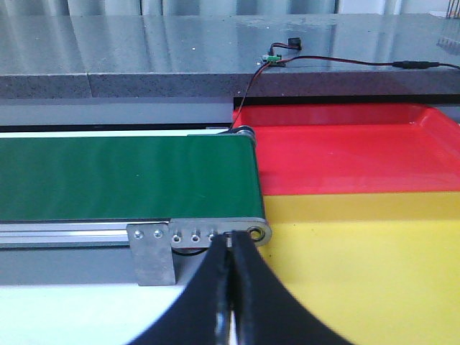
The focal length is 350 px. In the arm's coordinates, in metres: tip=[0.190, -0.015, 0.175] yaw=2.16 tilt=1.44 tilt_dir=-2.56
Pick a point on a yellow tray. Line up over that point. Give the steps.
Yellow tray: at (359, 251)
Spot straight below the gripper: below the image
Offset right in the image ≈ 0.119 m
Offset up in the image ≈ 0.174 m
Image right, in the arm's axes = (cos(yaw), sin(yaw)) = (cos(2.16), sin(2.16)) = (-0.556, 0.831)
Image up, in the arm's axes = (-sin(yaw), cos(yaw)) = (-0.831, -0.556)
Move = offset right × image right + offset up × image up = 0.119 × (-0.556, 0.831) + 0.174 × (-0.831, -0.556) = (-0.211, 0.002) m
Target = tip + move = (0.190, -0.015) + (-0.211, 0.002) = (-0.021, -0.013) m
Length of the move = √((-0.211)² + 0.002²) = 0.211 m
Already lined up (within 0.02 m)? 0.211 ≥ 0.02, so no
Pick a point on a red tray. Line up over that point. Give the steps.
Red tray: at (345, 147)
Spot straight below the gripper: below the image
Offset right in the image ≈ 0.167 m
Offset up in the image ≈ 0.387 m
Image right, in the arm's axes = (cos(yaw), sin(yaw)) = (cos(2.16), sin(2.16)) = (-0.556, 0.831)
Image up, in the arm's axes = (-sin(yaw), cos(yaw)) = (-0.831, -0.556)
Move = offset right × image right + offset up × image up = 0.167 × (-0.556, 0.831) + 0.387 × (-0.831, -0.556) = (-0.414, -0.076) m
Target = tip + move = (0.190, -0.015) + (-0.414, -0.076) = (-0.224, -0.091) m
Length of the move = √((-0.414)² + (-0.076)²) = 0.421 m
Already lined up (within 0.02 m)? 0.421 ≥ 0.02, so no
